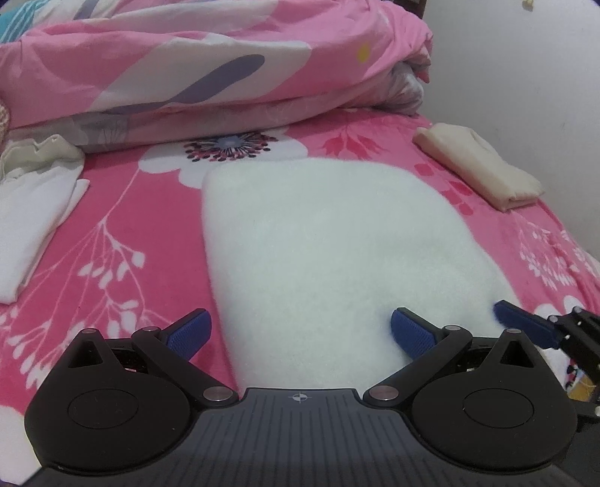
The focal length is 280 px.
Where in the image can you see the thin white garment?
(30, 221)

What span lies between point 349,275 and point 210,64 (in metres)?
0.301

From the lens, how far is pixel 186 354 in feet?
0.339

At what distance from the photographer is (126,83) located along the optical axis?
25.1 cm

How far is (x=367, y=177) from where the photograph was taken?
24.7cm

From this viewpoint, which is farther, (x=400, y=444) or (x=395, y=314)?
(x=395, y=314)

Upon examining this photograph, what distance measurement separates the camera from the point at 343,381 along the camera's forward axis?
114mm

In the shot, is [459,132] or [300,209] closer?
[300,209]

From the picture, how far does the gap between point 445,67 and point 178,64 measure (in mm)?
1748

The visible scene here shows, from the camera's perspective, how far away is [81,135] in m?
0.279

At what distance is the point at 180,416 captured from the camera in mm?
50

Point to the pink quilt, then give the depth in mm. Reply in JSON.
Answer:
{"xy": [210, 64], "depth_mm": 278}

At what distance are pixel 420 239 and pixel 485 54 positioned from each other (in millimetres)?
1640

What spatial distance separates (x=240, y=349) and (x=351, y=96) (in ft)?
1.738

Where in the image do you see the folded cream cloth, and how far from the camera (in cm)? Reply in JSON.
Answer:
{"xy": [484, 169], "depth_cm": 41.1}

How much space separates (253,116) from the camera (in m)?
0.398

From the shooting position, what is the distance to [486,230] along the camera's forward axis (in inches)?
12.67

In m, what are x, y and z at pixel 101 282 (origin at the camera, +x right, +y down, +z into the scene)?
(-0.156, 0.028, 0.178)

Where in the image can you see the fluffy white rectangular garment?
(330,255)

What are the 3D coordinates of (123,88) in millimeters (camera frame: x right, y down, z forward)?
(-219, -196, 255)

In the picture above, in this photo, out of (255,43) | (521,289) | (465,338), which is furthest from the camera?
(255,43)
